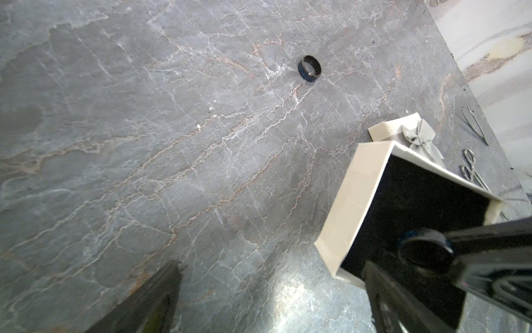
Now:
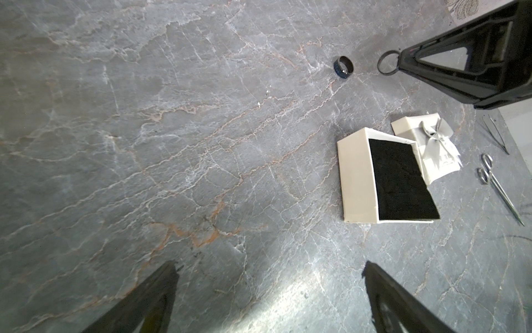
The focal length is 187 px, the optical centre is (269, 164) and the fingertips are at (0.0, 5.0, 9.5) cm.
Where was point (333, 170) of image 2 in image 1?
[302, 197]
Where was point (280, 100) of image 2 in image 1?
[229, 118]
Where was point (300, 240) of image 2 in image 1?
[261, 300]
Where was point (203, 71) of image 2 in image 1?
[113, 90]
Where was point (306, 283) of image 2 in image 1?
out of view
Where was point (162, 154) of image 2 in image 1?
[41, 221]
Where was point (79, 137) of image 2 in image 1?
out of view
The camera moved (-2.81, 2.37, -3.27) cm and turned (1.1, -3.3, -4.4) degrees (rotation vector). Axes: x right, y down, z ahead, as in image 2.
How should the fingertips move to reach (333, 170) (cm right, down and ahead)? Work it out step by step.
In image 1: (302, 197)
Lens distortion: small
With the camera's turn undone = (302, 197) rotated by (-1.1, 3.3, 4.4) degrees = (311, 204)
Disparity in y = 204 - 170 = 34 px
Pixels from centre = 204 - 164 = 40 px
Depth = (focal length * move down - pixels from centre * move ahead) / disparity = (187 * 2.37 - 40 * (-3.27)) / 34 = (443.19 - (-130.8)) / 34 = 573.99 / 34 = 16.9 cm
Right of the camera = (x - centre x) * depth / focal length = (333 - 269) * 16.9 / 187 = 5.8 cm
Down from the camera = (y - centre y) * depth / focal length = (170 - 164) * 16.9 / 187 = 0.5 cm
From the fingertips = (right, down, depth) - fingertips = (5.8, 0.5, 16.9) - (0.0, 5.0, 9.5) = (5.8, -4.5, 7.4) cm
Would closing now pinch that exact spot? no
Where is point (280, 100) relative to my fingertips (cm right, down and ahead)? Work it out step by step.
In image 1: (229, 118)
Lens distortion: small
With the camera's turn undone = (229, 118) rotated by (-1.1, 3.3, 4.4) degrees = (244, 120)
Disparity in x = 244 - 280 = -36 px
Pixels from centre = 244 - 269 = -25 px
Depth = (focal length * move right - pixels from centre * move ahead) / disparity = (187 * (-2.81) - (-25) * (-3.27)) / (-36) = (-525.47 - 81.75) / (-36) = -607.22 / (-36) = 16.9 cm
Right of the camera: about 1.0 cm
Down from the camera: about -5.4 cm
From the fingertips = (right, down, depth) - fingertips = (1.0, -5.4, 16.9) - (0.0, 5.0, 9.5) = (1.0, -10.4, 7.4) cm
Would closing now pinch that exact spot? no
